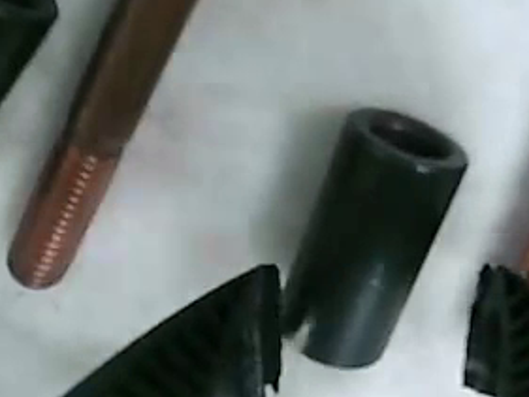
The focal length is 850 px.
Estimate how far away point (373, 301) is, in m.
0.123
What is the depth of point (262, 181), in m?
0.127
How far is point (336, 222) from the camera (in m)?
0.120
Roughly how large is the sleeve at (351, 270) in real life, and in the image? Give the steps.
Real size ≈ 4.0 cm
Endpoints: (313, 360), (416, 118)
Apparent size = √((416 - 313)² + (360 - 118)²) = 263 px
